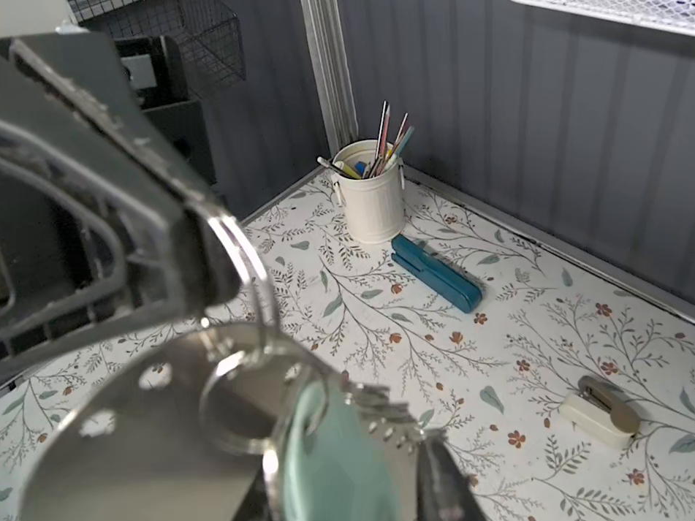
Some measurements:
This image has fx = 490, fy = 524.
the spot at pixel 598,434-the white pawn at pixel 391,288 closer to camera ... not in the image
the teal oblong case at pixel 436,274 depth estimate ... 64.8 cm
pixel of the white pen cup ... 370,208
